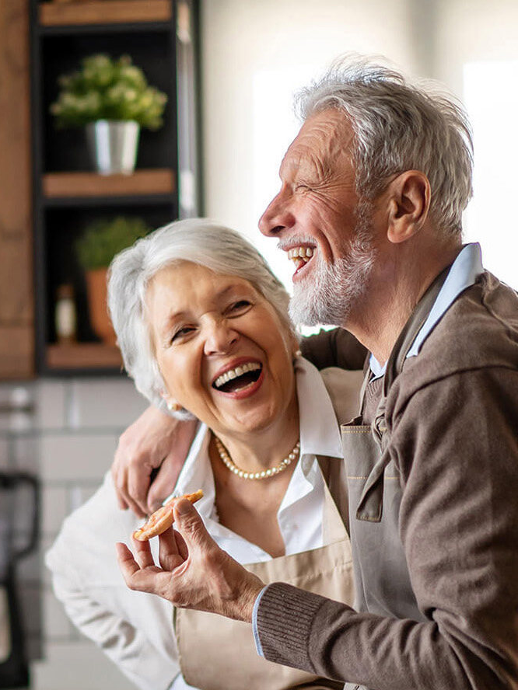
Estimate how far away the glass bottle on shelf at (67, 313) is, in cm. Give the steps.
Edges: (65, 283), (65, 344)
Real size ~ 17.7 cm
Apparent size = 344 - 283 = 61 px
Focal length ~ 1050 px
Distance = focal length * real size / apparent size = 1050 * 17.7 / 61 = 304.7 cm
